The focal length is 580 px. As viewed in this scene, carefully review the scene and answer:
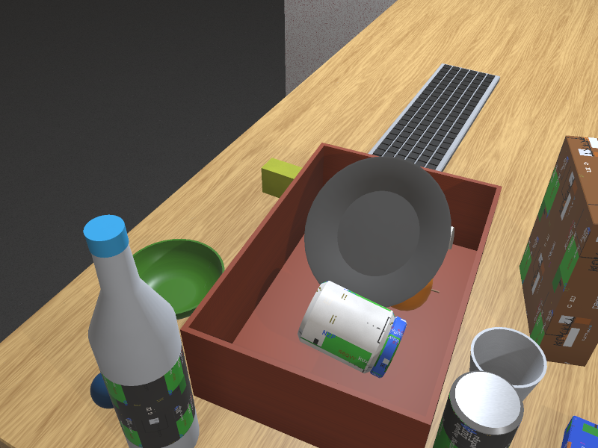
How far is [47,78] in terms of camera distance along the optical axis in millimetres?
3188

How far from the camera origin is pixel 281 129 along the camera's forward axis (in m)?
1.105

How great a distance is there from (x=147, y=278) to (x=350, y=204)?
294 millimetres

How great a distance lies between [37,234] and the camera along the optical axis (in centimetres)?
222.6

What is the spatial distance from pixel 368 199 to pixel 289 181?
19.0 cm

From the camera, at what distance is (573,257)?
60.9cm

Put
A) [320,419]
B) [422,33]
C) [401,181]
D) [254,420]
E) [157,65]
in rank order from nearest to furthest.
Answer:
1. [320,419]
2. [254,420]
3. [401,181]
4. [422,33]
5. [157,65]

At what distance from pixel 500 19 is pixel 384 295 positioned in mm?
1097

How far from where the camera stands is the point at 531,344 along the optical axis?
63.6 cm

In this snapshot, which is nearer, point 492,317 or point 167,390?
point 167,390

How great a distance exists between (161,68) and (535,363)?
3030mm

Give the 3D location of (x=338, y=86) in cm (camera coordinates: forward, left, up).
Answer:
(123.6, -8.3, 29.3)

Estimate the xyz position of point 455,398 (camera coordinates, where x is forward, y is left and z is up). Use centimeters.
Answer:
(53.1, -14.3, -15.9)

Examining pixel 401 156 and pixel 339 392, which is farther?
pixel 401 156

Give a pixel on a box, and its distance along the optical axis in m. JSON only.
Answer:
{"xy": [565, 258], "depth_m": 0.635}

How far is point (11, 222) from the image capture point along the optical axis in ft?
7.475

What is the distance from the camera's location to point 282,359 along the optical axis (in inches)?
27.76

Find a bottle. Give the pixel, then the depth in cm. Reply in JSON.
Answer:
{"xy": [138, 346], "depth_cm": 48.3}

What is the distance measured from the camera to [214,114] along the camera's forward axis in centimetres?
290.4
